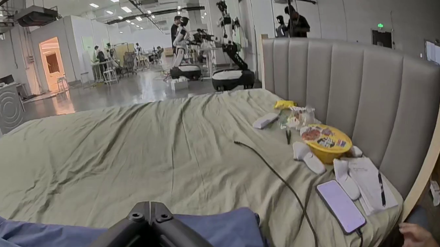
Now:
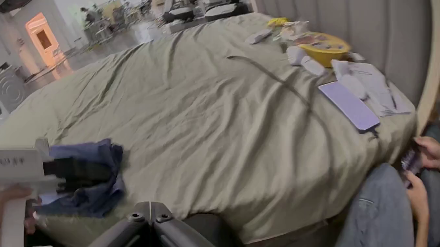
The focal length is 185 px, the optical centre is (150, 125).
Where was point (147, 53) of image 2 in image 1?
[153, 117]
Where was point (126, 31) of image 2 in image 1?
[132, 76]
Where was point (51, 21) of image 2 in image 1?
[64, 47]
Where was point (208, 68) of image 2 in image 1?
[213, 152]
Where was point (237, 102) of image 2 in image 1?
[237, 198]
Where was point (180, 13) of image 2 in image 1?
[188, 70]
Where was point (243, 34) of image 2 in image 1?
[250, 114]
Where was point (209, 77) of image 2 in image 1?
[213, 163]
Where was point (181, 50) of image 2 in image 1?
[188, 122]
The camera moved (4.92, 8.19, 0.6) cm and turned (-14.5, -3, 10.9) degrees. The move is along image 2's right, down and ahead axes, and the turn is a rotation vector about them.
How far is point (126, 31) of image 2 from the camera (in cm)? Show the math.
Same point in image 1: (132, 76)
Lens distortion: too large to triangulate
Depth ≈ 575.8 cm
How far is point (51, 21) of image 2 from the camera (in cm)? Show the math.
Same point in image 1: (64, 47)
Lens distortion: too large to triangulate
Depth ≈ 594.6 cm
